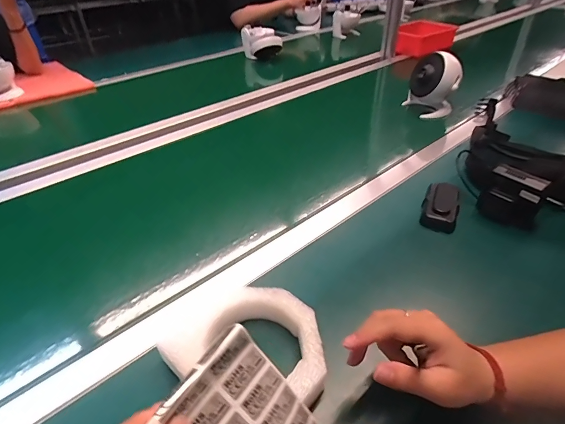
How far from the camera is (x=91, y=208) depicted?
2.699 feet

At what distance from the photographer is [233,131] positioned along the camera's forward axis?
1.46 meters

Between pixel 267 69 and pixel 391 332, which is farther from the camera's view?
pixel 267 69

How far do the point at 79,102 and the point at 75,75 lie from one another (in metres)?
0.18

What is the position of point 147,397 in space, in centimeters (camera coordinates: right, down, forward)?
(-13.4, 18.3, 34.6)

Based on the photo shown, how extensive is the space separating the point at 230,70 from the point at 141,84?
13.16 inches

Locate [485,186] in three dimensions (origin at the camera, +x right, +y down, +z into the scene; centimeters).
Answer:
(31.0, -3.9, 53.4)

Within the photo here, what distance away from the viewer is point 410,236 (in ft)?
1.74

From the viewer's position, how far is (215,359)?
8.51 inches

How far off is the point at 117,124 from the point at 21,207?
0.79 meters

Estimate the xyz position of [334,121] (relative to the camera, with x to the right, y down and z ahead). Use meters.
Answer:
(0.204, -0.357, 1.377)

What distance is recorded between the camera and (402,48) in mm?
1263

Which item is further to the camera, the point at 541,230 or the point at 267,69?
the point at 267,69

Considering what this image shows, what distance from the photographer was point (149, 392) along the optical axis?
0.35m

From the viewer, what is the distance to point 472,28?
1723 mm

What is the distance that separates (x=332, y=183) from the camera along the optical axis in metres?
1.72

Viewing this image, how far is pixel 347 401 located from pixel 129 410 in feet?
0.70

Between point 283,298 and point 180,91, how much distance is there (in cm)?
114.1

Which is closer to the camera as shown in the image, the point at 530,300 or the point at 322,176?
the point at 530,300

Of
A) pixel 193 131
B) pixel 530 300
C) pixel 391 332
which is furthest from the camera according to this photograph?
pixel 193 131

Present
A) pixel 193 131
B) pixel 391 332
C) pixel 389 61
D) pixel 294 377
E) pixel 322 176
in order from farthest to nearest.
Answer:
pixel 322 176 > pixel 389 61 > pixel 193 131 > pixel 294 377 > pixel 391 332

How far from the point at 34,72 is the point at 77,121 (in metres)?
0.23

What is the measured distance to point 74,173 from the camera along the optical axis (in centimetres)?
73.8
